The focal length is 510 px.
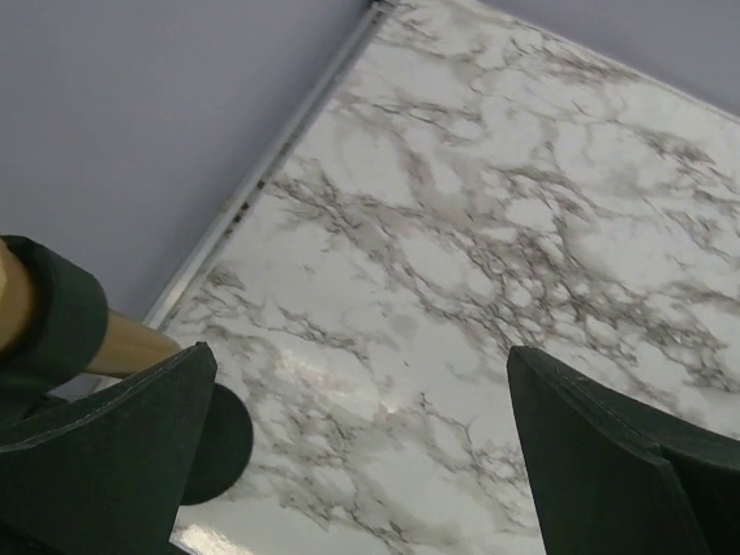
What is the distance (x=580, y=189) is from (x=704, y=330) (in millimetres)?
201

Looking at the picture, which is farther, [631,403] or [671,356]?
[671,356]

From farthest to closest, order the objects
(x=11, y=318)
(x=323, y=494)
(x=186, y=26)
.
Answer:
1. (x=323, y=494)
2. (x=186, y=26)
3. (x=11, y=318)

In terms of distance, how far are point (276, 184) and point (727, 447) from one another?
0.53m

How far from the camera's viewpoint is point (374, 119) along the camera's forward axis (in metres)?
0.59

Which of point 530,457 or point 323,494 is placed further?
point 323,494

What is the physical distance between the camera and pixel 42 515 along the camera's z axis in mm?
74

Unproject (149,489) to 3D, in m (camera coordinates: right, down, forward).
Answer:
(-0.047, 0.045, 0.108)

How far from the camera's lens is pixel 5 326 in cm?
14.8

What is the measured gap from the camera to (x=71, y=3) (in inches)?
12.03

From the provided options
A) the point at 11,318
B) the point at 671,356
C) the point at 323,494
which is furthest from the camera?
the point at 671,356

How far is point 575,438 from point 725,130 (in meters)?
0.69

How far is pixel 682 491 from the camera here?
0.06 metres

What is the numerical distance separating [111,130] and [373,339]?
0.935 feet

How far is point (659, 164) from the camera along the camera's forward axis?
1.945ft

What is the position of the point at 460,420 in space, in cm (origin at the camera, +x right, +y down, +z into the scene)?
(8.7, 13.7, 48.3)

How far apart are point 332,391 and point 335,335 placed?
0.181 feet

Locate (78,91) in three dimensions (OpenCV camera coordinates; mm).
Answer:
(-188, -120, 337)

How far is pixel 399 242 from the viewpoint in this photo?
1.781 feet

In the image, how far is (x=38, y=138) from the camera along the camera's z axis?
0.32 metres

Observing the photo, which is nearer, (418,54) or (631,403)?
(631,403)

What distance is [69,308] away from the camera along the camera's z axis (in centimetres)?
17.8

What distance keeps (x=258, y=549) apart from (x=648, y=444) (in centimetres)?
44.3
